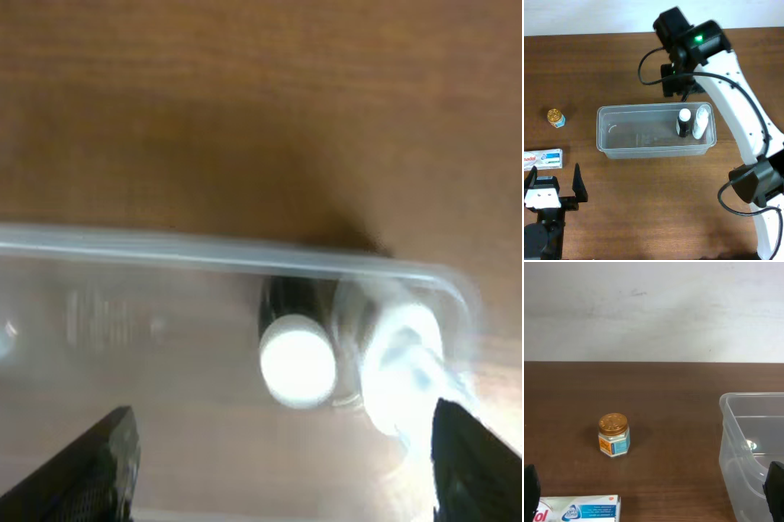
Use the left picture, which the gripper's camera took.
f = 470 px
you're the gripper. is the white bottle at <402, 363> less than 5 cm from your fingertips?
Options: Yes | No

No

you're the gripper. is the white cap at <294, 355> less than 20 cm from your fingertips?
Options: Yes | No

Yes

